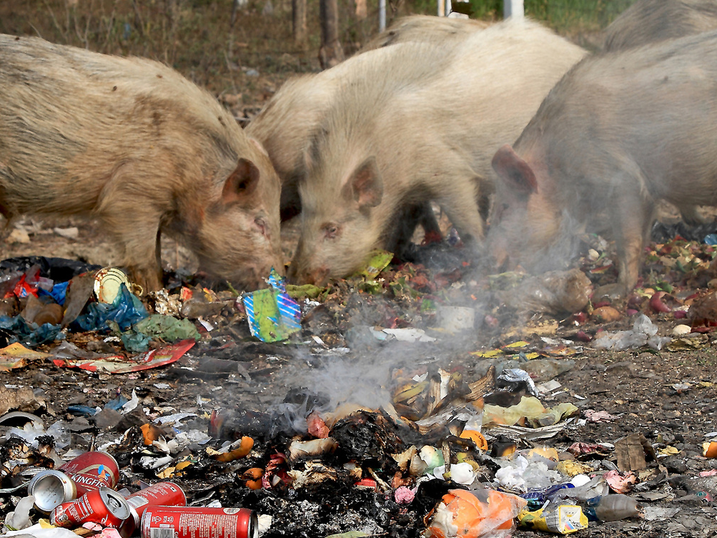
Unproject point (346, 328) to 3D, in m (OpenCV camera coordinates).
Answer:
(-0.08, 0.38, 6.61)

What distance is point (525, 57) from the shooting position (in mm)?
8154

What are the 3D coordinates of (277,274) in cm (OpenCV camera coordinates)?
(-60, 4, 770)

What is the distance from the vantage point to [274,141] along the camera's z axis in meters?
8.37

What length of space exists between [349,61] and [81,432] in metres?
4.60

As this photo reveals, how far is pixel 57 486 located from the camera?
4005 mm

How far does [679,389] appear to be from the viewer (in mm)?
5113

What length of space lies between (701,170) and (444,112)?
2.03m

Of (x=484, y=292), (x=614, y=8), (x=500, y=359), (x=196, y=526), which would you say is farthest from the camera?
(x=614, y=8)

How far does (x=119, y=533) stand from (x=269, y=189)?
4268mm

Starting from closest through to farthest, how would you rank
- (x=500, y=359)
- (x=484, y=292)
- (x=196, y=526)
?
(x=196, y=526), (x=500, y=359), (x=484, y=292)

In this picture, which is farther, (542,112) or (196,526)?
(542,112)

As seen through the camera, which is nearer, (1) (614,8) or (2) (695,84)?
(2) (695,84)

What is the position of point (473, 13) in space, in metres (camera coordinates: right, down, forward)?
(1.39, -3.08, 12.45)

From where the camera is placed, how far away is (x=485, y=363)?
5.66 m

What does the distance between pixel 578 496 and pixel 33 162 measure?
4.53m

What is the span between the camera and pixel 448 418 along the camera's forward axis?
4.78 meters

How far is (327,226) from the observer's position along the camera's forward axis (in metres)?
7.61

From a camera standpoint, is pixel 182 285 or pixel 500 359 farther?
pixel 182 285

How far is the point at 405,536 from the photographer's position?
3.78m

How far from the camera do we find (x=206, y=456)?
4.63m

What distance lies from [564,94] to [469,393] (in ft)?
8.93

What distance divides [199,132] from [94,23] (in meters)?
5.82
